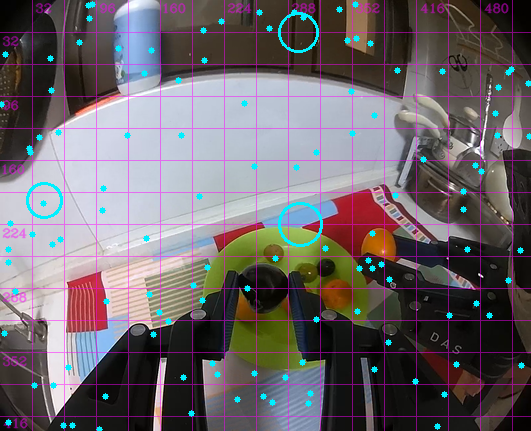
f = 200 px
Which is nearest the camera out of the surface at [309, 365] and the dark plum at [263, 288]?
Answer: The dark plum at [263, 288]
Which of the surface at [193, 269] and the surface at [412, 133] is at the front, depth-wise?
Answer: The surface at [193, 269]
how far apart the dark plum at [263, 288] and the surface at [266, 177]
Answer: Roughly 23.6 centimeters
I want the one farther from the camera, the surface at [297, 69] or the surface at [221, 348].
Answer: The surface at [297, 69]
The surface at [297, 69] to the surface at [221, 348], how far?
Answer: Roughly 38.1 centimeters
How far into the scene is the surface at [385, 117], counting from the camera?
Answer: Roughly 33.8 centimeters
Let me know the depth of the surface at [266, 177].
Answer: Roughly 31.4 centimeters
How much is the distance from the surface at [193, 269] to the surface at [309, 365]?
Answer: Roughly 20.1 centimeters
